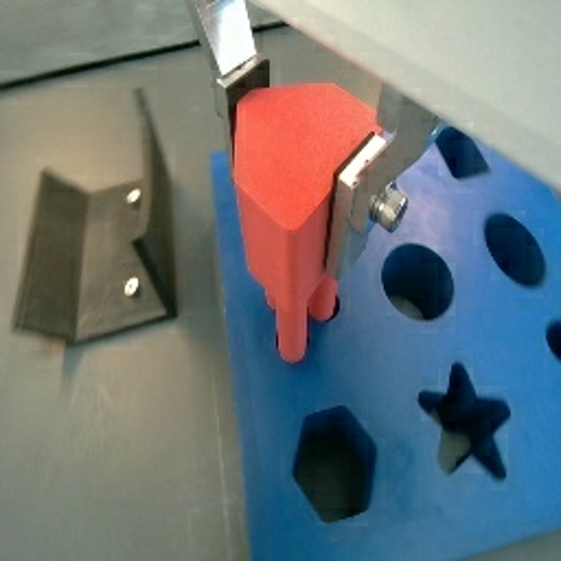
- the spot at pixel (288,303) depth estimate: 14 cm
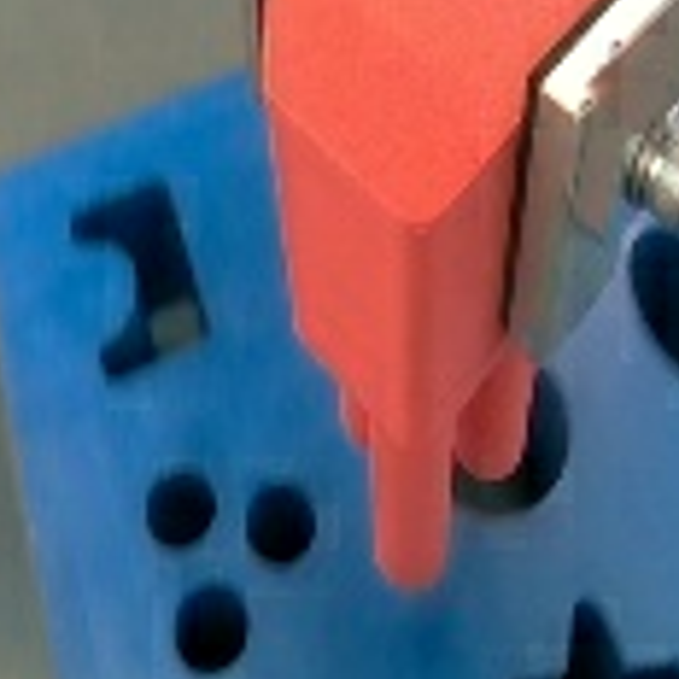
- the spot at pixel (500,617) depth estimate: 22 cm
